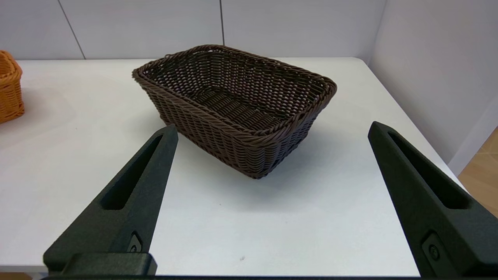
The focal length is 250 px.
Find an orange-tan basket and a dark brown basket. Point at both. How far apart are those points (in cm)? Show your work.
Orange-tan basket: pixel (11, 101), depth ≈ 48.1 cm
Dark brown basket: pixel (241, 100), depth ≈ 51.1 cm
Gap in the image plane ≈ 44.2 cm
Depth gap = 51.1 - 48.1 = 3.0 cm
Straight-line distance = sqrt(gap in the image plane^2 + depth gap^2) = sqrt(44.2^2 + 3.0^2) = 44.3 cm
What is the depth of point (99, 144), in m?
0.430
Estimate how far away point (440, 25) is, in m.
0.427
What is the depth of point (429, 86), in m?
0.455
